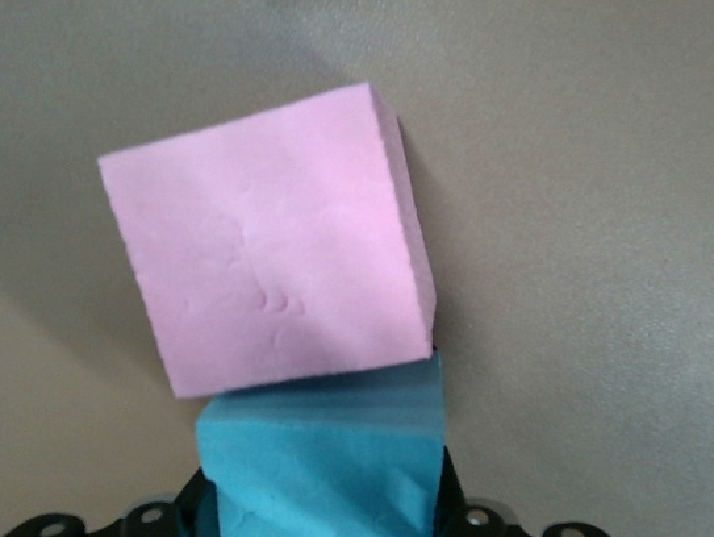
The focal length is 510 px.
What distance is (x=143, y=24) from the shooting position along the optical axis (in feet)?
0.546

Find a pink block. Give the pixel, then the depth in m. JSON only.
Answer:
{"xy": [272, 255], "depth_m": 0.111}

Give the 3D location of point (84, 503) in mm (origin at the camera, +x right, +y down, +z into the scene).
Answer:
(-113, 98, 207)

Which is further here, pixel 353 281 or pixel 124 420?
pixel 124 420

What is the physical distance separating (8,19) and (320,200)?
143mm

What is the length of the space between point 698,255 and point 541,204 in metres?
0.050

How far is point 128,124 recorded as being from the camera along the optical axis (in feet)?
0.569

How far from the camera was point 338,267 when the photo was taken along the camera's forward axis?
10.9cm

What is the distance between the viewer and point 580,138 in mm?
153

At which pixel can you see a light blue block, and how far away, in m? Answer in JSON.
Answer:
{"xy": [326, 486], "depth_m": 0.121}

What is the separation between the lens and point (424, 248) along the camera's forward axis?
0.153m

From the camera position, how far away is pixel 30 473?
20.8 cm

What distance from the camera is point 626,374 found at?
16.4cm

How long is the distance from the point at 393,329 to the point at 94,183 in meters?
0.129

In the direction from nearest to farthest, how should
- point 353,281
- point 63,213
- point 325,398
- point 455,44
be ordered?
point 353,281, point 325,398, point 455,44, point 63,213

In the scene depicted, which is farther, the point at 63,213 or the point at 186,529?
the point at 63,213

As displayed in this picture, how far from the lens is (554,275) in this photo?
0.162 m

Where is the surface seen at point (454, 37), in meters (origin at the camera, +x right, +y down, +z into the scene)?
(0.029, -0.068, 0.153)

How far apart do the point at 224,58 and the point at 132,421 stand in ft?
0.452
